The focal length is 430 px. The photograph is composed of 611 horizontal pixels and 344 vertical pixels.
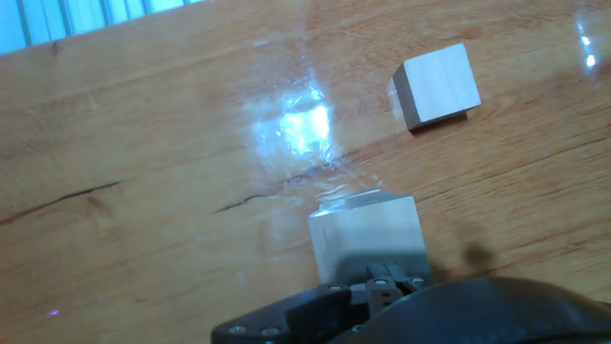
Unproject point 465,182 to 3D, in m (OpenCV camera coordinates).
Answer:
(0.164, 0.010, 0.460)

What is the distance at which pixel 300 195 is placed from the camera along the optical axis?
0.464m

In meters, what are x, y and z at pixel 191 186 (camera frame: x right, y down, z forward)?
(-0.130, 0.014, 0.466)

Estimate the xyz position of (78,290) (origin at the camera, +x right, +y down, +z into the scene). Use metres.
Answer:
(-0.250, 0.125, 0.466)

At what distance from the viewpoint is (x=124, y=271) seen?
466 millimetres

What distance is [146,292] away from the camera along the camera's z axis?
0.465 meters

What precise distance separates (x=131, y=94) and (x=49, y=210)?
0.154 metres

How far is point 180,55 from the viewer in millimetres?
469

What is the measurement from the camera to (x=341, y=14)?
46.6 cm

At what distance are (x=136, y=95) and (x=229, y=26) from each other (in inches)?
4.95

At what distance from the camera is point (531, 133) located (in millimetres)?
459

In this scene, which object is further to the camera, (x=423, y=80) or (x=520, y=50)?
(x=520, y=50)

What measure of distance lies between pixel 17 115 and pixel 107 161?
0.112 meters

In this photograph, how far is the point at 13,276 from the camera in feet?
1.533

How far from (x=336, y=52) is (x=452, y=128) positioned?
149mm

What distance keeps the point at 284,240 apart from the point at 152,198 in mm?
150

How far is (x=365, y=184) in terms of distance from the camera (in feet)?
1.516

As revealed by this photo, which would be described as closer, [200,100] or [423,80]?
[423,80]

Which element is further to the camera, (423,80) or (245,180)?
(245,180)

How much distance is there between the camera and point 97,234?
467mm

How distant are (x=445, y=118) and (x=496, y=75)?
7.2 cm
